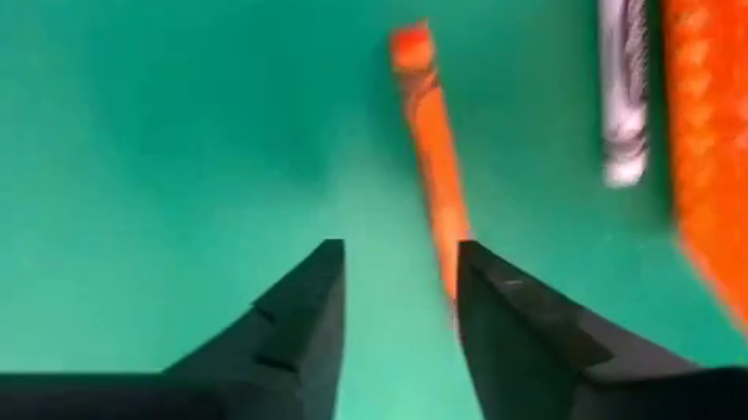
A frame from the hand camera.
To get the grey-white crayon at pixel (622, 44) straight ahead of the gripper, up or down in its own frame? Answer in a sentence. To aim directly at the grey-white crayon at pixel (622, 44), the end effector must shift, in its own frame, up.
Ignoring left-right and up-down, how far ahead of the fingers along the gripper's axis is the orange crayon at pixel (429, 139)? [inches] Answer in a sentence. Along the gripper's pointing direction, the orange crayon at pixel (429, 139) lies ahead of the fingertips by 1.0 inches.
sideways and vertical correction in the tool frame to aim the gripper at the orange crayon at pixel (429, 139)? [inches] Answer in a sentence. To line the gripper up with the orange crayon at pixel (429, 139) in its own frame, it should move 0.2 inches right and 0.8 inches up.
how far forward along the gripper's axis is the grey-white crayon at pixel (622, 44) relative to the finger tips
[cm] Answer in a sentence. In the pointing direction, the distance still to close between the jaws and the grey-white crayon at pixel (622, 44) is 2.2 centimeters.
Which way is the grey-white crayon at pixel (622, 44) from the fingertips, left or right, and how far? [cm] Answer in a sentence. The sideways correction needed to align the end effector with the grey-white crayon at pixel (622, 44) is 4.8 centimeters right.
